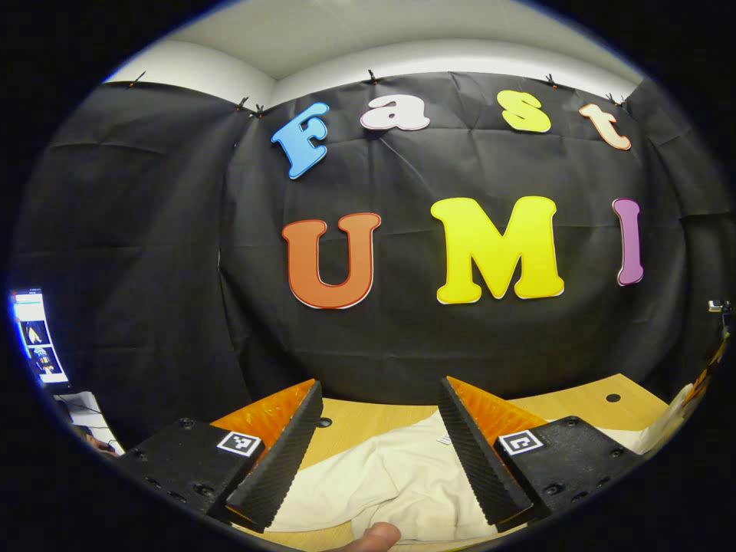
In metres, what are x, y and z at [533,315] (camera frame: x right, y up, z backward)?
(0.411, -0.111, -0.505)

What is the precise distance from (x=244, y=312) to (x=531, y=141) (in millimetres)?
1142

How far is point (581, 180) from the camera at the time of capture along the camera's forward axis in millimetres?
454

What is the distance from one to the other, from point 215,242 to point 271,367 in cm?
55.7

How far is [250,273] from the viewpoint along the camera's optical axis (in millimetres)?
754

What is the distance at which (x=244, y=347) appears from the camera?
796mm

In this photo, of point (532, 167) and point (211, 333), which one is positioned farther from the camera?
point (211, 333)

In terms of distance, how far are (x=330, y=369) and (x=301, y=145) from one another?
870mm

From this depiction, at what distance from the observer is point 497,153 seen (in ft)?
1.79

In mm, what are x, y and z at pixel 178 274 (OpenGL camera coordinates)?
(-654, 12, -658)

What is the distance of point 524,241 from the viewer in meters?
0.51

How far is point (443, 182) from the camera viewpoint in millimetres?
589

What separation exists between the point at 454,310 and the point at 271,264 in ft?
1.89

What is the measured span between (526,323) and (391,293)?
0.36m

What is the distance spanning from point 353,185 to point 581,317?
787 millimetres

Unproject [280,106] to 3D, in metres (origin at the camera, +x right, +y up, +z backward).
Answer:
(-0.421, 0.880, -0.812)

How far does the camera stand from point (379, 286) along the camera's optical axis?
64.9cm

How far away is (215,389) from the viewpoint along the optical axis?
690mm

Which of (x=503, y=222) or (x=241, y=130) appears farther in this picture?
(x=241, y=130)

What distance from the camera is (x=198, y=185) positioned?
70.5 centimetres
